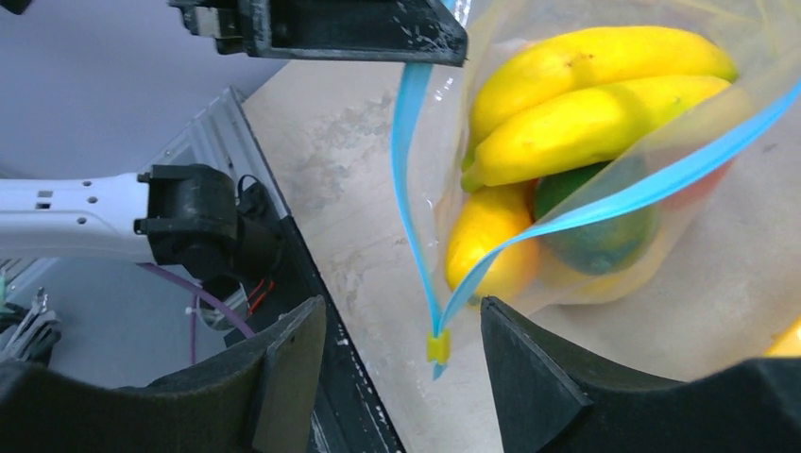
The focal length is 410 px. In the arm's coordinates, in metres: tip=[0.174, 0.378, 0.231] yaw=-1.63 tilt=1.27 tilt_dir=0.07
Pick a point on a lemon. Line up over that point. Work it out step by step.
Lemon: at (486, 236)
Spot straight below the gripper: (510, 365)
Error right in the image ≈ 0.018 m (measured in the arm's xy plane; from this camera angle, the point appears left of the landing spot)
Error up in the image ≈ 0.054 m
Image right, in the arm's axes = (cos(yaw), sin(yaw)) = (cos(-1.63), sin(-1.63)) = (-0.059, -0.998)
Image up, in the arm's axes = (-sin(yaw), cos(yaw)) = (0.998, -0.059)
Move = error right * image right + error up * image up = 0.018 * (-0.059, -0.998) + 0.054 * (0.998, -0.059) = (0.053, -0.021) m
Target = tip + move = (0.174, 0.378) + (0.053, -0.021) = (0.227, 0.357) m
Length of the move = sqrt(0.053^2 + (-0.021)^2) = 0.057 m
Lined up already (within 0.02 m)? 0.057 >= 0.02, so no
